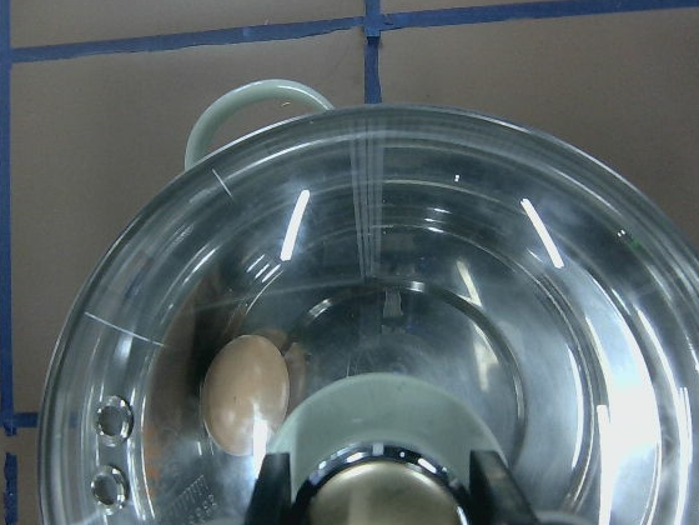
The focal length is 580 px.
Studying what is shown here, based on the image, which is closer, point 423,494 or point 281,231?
point 423,494

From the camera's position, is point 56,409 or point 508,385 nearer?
point 56,409

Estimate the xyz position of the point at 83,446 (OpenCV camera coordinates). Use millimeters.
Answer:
(-96, 66, 205)

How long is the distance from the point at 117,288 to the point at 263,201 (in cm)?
6.2

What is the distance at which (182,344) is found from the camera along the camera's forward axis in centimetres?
24.1

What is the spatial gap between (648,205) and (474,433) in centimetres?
9.7

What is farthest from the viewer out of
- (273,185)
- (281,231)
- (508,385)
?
(508,385)

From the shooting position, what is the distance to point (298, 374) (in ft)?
0.94

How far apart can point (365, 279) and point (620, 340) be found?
0.11 meters

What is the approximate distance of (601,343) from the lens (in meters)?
0.23

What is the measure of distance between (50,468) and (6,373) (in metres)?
0.21

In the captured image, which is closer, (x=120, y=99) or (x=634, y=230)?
(x=634, y=230)

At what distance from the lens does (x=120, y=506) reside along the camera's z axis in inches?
8.48

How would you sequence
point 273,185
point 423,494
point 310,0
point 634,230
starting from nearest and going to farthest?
point 423,494 < point 634,230 < point 273,185 < point 310,0

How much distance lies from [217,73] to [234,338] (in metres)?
0.18

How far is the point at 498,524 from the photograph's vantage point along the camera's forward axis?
0.406ft

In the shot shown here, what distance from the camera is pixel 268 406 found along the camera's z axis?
0.908ft

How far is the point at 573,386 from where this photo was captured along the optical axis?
0.836ft

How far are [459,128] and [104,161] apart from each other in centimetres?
25.7

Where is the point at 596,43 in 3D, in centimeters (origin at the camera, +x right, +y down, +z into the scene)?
(14.2, -12.6, 34.0)

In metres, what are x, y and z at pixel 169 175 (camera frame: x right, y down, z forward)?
(-0.113, -0.055, 0.364)

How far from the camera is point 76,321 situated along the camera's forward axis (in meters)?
0.20

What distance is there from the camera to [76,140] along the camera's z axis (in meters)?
0.37
